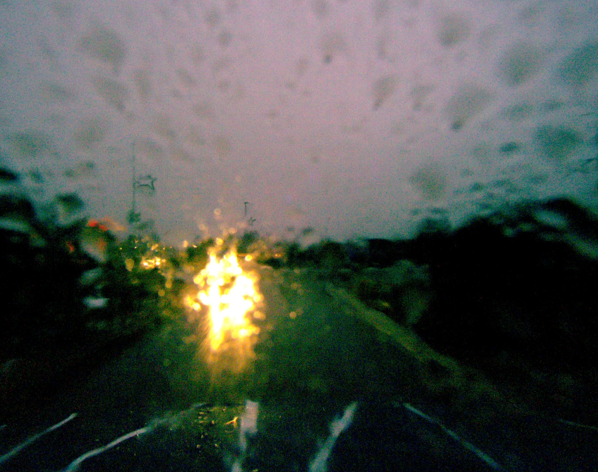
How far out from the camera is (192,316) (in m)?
7.35

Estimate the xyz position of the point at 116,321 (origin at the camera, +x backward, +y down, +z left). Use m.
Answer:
(-6.36, 2.00, 4.27)

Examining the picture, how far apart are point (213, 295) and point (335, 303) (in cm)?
900

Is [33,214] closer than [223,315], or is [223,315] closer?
[223,315]

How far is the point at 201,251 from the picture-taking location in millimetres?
53563

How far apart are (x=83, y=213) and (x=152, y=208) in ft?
9.61

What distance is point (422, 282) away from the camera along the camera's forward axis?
15.8ft

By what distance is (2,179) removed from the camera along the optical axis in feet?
39.9

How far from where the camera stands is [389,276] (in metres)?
21.9

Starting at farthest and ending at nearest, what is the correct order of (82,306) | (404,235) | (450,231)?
(404,235), (82,306), (450,231)

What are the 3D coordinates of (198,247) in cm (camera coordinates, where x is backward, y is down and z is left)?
(-6434, 278, 2254)

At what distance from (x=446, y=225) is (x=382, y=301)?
4022mm

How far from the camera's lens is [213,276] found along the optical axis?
1594 centimetres

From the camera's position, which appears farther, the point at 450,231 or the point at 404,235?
the point at 404,235

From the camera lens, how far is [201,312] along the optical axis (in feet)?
25.5

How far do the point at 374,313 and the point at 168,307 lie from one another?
5413 mm

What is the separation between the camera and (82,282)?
10082 millimetres

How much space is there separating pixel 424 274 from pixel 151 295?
8.36 meters

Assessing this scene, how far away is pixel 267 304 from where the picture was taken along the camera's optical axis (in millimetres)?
8997

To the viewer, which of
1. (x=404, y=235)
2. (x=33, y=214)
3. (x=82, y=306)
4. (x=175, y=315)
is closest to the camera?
(x=175, y=315)

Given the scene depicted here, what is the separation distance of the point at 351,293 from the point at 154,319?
647 centimetres

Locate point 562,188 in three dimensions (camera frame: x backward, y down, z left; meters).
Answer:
(-11.96, -1.56, -8.89)

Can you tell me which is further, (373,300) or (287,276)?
(287,276)
